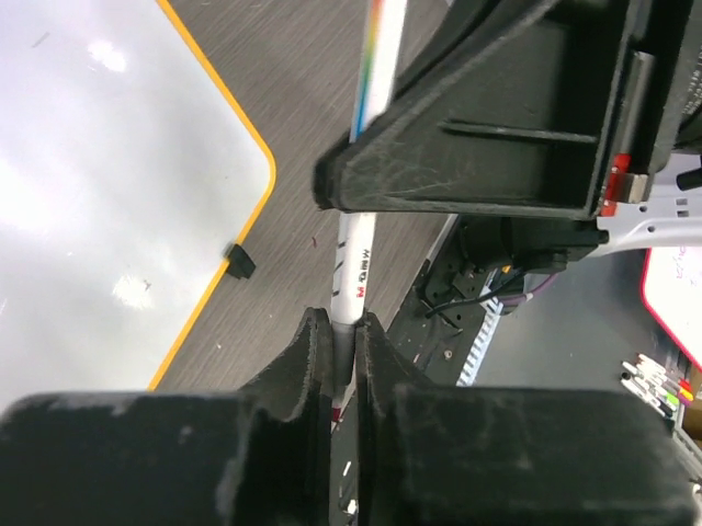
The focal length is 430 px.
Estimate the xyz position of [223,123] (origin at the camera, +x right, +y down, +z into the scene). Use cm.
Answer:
(-8.9, -9.8, 29.6)

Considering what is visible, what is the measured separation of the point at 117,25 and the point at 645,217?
0.406 metres

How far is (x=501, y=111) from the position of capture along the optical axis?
125mm

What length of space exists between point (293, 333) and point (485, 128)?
0.936 feet

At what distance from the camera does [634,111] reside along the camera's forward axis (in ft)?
0.428

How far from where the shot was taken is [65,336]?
23.3 cm

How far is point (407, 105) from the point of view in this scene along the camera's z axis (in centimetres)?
11.3

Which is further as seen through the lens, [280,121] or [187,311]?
[280,121]

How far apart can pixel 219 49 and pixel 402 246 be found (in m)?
0.251

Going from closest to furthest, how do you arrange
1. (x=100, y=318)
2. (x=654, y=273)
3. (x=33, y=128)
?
(x=33, y=128), (x=100, y=318), (x=654, y=273)

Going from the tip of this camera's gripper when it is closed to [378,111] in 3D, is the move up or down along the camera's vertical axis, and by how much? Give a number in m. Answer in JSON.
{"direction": "up", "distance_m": 0.059}

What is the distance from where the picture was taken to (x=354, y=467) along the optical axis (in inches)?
15.31

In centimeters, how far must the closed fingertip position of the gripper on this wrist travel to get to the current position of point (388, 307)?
28.8

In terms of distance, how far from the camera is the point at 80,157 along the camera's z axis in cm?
22.2

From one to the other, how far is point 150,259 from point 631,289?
2.361 ft

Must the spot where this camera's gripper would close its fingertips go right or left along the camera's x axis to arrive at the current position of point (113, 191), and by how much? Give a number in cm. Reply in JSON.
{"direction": "left", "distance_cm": 13.1}

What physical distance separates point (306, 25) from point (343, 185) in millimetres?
388

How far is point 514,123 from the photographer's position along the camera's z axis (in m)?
0.128

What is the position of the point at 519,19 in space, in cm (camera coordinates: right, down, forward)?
(4.4, -6.5, 11.3)

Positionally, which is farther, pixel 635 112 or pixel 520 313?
pixel 520 313

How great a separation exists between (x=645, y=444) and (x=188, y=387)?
1.102ft

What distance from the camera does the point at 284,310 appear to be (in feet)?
1.227

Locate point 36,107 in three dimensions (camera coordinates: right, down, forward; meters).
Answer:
(-0.149, -0.074, 0.201)

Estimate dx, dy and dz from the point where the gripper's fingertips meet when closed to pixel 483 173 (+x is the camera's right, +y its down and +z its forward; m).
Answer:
(0.043, -0.046, -0.020)

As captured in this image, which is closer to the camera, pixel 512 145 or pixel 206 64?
pixel 512 145

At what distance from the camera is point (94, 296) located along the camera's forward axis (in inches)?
9.56

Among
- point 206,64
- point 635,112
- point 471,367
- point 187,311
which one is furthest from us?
point 471,367
